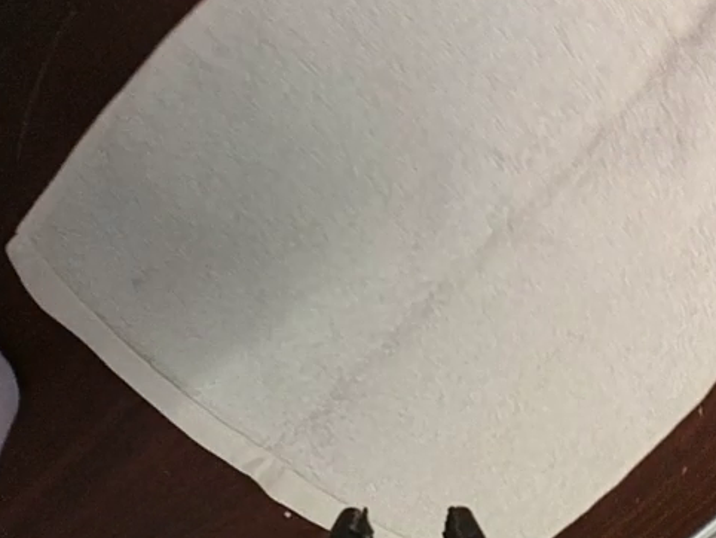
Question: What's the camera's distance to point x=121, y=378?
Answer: 0.168 metres

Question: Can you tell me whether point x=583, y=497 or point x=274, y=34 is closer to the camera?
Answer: Point x=274, y=34

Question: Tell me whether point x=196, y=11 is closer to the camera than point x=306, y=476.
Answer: Yes

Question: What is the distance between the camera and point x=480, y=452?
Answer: 0.181 metres

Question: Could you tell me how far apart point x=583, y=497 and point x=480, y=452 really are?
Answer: 0.061 metres

